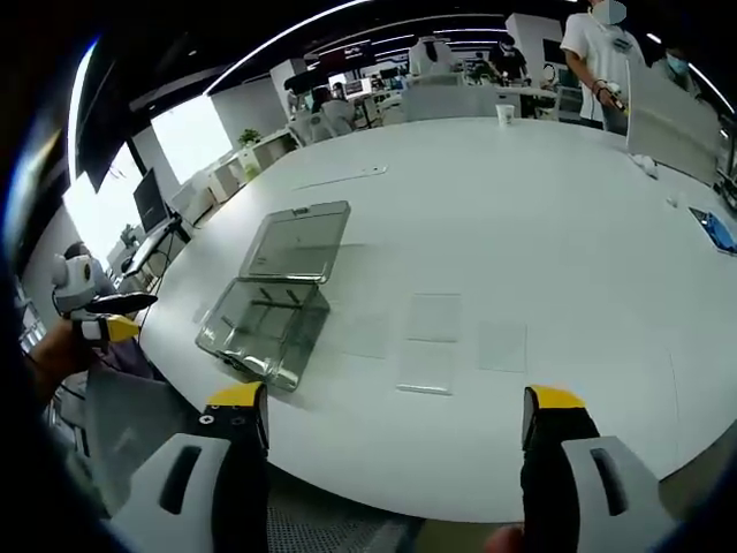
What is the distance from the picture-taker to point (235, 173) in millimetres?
3468

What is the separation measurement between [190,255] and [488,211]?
82.7 cm

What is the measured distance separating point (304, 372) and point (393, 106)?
2771mm

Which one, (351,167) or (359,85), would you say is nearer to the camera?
(351,167)

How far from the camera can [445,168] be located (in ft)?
1.583

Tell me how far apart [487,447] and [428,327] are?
12.9cm

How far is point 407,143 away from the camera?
0.687m

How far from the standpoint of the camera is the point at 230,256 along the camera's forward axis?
46.7 centimetres

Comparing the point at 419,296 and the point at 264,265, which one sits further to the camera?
the point at 264,265

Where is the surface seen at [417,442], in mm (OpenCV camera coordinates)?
(23, 131, 164)

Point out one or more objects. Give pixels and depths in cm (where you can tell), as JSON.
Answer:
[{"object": "white table", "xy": [554, 207], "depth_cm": 31.5}, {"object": "clear fixture box", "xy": [263, 327]}]

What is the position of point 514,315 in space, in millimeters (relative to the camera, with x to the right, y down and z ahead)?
(126, 34, 220)

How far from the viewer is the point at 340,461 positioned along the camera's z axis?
16.4 centimetres

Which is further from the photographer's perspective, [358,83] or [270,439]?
[358,83]

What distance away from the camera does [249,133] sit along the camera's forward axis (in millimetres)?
3115

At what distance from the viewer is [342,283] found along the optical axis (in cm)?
31.1

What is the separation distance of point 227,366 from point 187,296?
0.991 feet

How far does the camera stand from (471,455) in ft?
0.478
